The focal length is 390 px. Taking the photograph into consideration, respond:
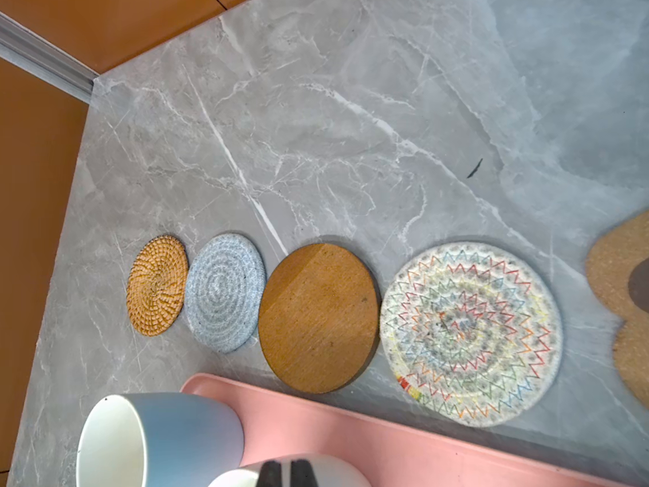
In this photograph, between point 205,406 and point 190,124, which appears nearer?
point 205,406

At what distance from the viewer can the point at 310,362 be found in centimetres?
29.1

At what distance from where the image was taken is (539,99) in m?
0.27

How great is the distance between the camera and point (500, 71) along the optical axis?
283 millimetres

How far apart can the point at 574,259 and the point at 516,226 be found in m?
0.04

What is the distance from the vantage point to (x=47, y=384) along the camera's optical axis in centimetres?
50.4

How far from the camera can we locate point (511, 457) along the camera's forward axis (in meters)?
0.21

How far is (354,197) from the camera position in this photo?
1.043 ft

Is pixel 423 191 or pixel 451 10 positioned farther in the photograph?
pixel 451 10

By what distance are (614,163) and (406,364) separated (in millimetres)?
163

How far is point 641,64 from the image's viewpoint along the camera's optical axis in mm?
242

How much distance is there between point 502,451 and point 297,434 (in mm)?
141

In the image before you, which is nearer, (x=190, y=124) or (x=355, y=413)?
(x=355, y=413)

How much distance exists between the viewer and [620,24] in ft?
0.83

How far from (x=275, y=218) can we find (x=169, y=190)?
0.17m

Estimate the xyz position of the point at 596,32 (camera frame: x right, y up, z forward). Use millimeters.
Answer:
(166, 121, 258)

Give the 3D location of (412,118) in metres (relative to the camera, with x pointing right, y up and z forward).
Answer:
(0.066, 0.090, 0.309)
